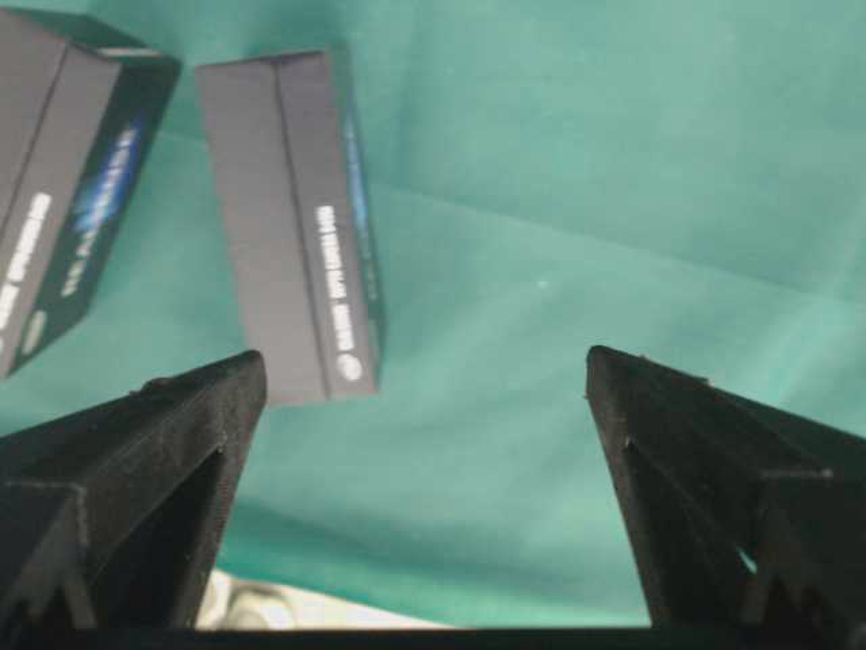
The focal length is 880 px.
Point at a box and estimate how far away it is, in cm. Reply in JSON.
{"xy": [278, 111], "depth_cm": 34.2}
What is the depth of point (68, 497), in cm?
9.1
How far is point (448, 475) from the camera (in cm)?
49.4
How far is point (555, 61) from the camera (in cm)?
42.2
